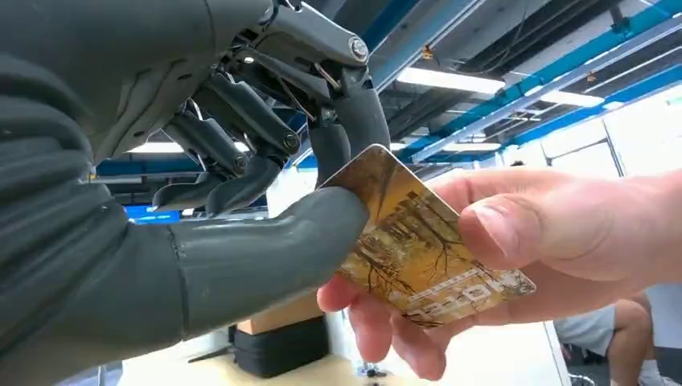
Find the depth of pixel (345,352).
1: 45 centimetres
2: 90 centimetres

2

